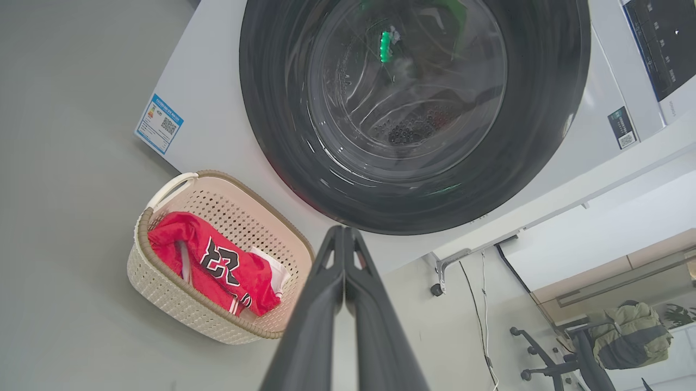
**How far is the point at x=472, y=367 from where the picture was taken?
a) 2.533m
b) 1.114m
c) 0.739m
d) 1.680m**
b)

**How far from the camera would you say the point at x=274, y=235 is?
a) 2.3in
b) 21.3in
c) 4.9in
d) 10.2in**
b)

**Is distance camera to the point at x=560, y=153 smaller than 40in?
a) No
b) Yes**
b)

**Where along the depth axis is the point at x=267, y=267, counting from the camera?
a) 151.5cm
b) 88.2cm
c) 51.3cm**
c)

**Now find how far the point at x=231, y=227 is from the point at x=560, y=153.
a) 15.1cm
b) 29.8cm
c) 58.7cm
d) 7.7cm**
c)

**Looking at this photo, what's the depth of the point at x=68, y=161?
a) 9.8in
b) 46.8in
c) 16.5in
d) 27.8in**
c)

